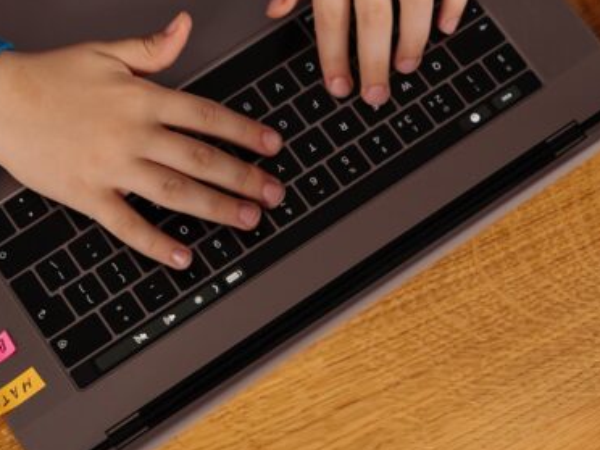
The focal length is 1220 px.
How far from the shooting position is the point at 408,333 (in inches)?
28.7

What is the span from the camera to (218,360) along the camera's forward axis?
711 millimetres

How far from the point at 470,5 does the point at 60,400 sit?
337mm

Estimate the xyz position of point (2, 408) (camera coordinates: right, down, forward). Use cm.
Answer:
(-17, 10, 73)

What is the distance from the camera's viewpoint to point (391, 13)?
742mm

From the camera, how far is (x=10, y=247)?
0.75 metres

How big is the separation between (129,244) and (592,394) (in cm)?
28

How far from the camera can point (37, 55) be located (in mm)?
763

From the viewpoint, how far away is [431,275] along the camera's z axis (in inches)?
28.9

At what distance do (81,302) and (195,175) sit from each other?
0.10 meters

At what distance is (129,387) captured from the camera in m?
0.71

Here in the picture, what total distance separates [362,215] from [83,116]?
0.18m

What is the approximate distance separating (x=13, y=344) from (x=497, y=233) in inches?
11.5

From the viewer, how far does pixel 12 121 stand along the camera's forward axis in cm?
74

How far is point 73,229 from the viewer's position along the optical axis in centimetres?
74

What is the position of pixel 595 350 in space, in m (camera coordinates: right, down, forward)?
(0.17, 0.07, 0.71)

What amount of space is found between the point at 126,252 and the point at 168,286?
1.3 inches

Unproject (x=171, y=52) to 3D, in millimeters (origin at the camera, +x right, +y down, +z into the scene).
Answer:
(-77, -104, 737)
